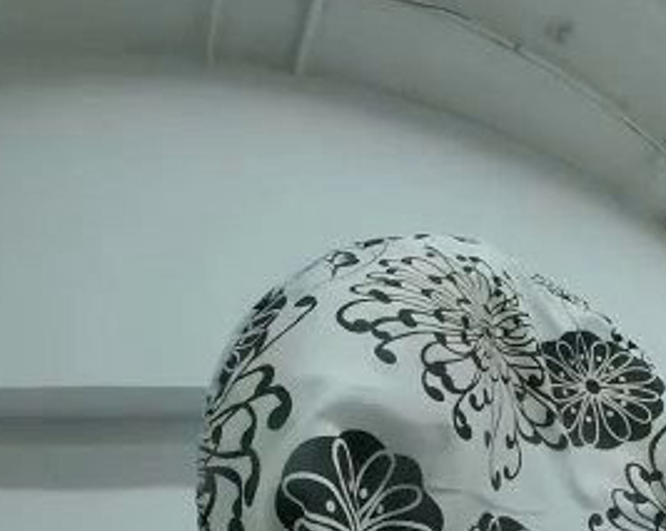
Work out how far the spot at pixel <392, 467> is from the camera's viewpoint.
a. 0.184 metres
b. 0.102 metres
b
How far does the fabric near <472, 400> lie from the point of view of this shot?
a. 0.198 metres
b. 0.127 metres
b
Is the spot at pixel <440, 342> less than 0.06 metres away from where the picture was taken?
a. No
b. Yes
a
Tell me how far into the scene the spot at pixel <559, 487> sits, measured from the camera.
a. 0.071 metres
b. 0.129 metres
b
